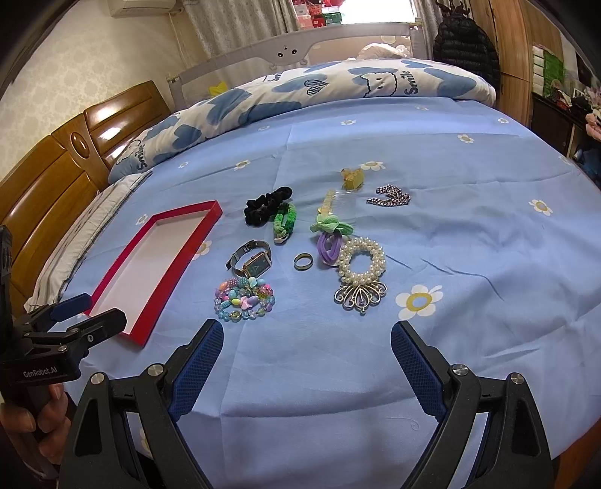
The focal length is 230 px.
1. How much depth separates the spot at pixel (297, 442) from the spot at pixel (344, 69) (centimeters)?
63.1
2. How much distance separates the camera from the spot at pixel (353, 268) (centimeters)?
25.4
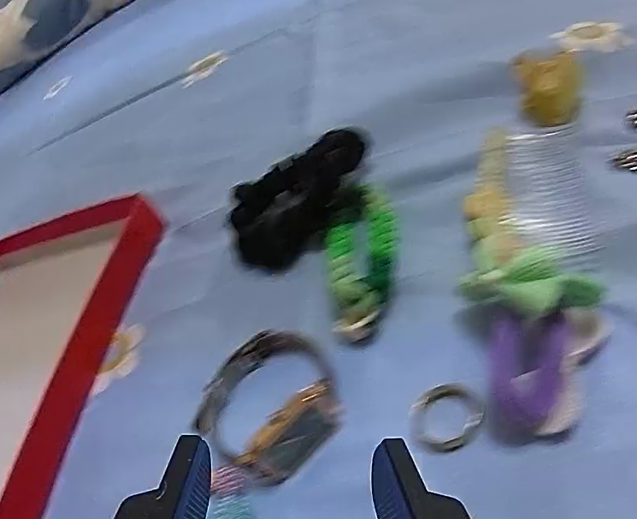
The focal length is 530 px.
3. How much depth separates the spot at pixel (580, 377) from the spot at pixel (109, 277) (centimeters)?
11.8
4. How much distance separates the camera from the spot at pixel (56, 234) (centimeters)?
37.1
